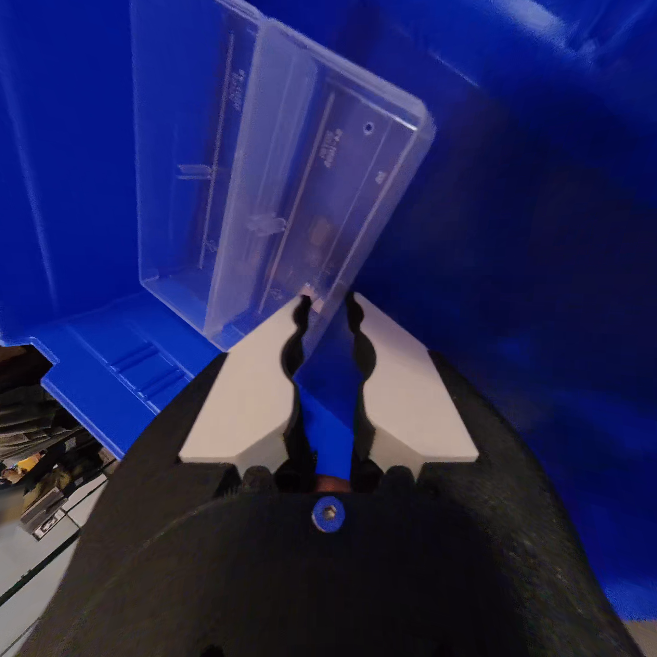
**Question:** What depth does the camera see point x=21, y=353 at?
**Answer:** 126.5 cm

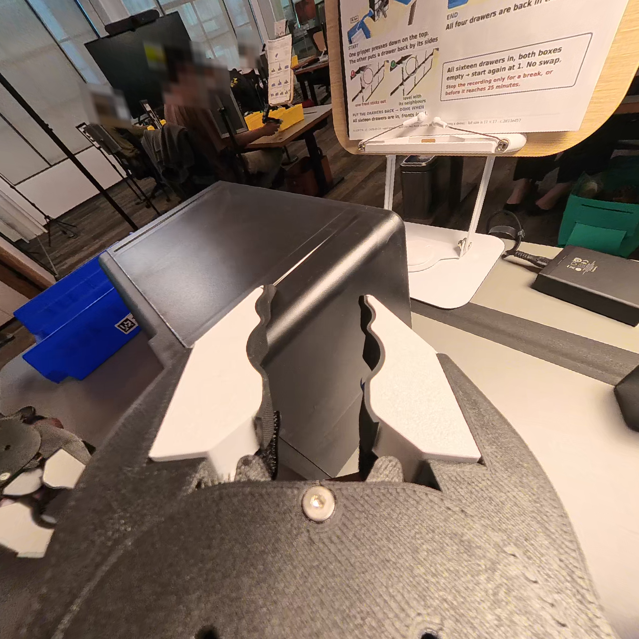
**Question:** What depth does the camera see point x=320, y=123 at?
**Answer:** 235.6 cm

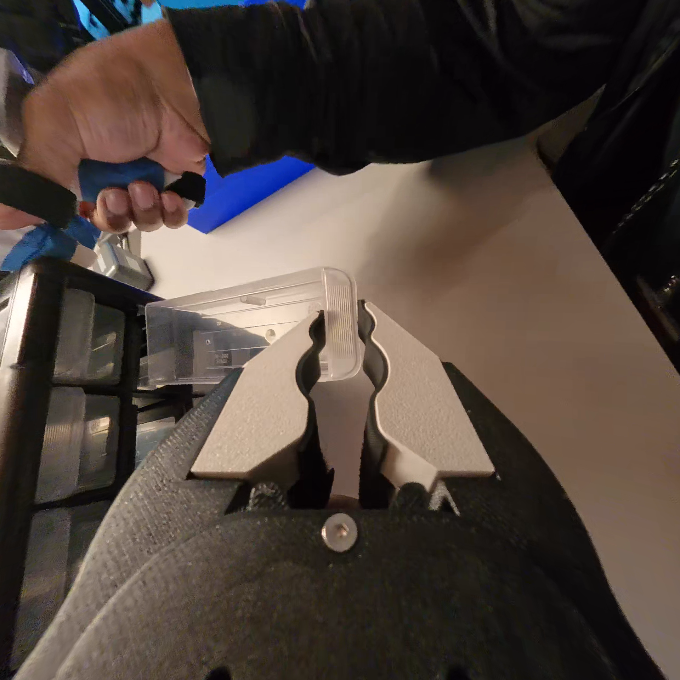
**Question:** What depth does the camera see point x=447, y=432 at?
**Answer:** 7.3 cm

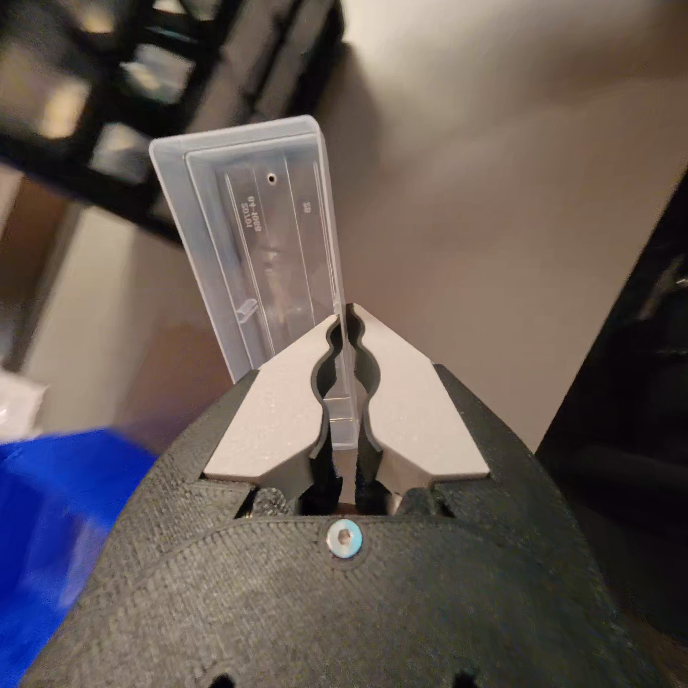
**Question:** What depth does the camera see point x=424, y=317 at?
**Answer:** 27.2 cm

